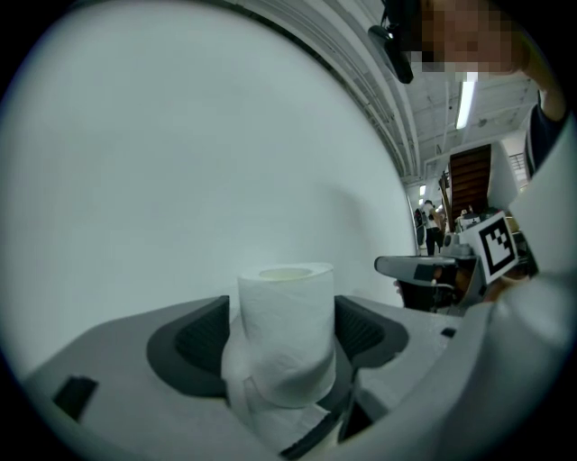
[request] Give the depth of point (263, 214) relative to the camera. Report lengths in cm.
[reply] Approximately 14.0 centimeters
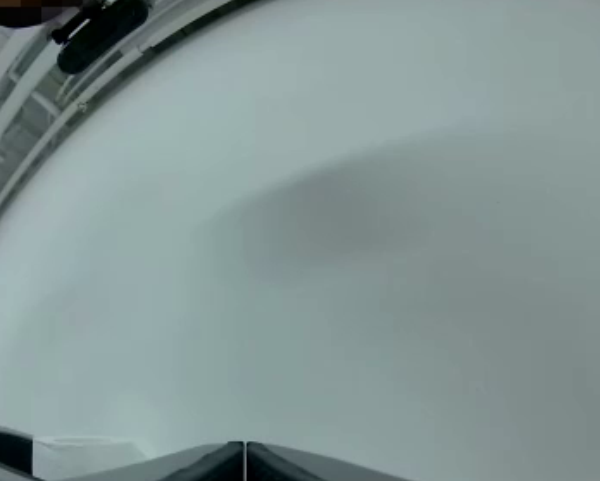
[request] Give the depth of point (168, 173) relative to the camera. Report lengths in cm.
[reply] Approximately 31.2 centimeters
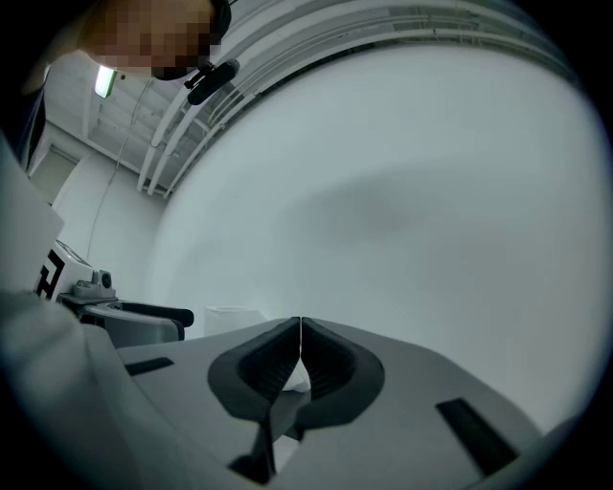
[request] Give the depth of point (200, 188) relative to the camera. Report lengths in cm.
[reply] Approximately 58.7 centimeters
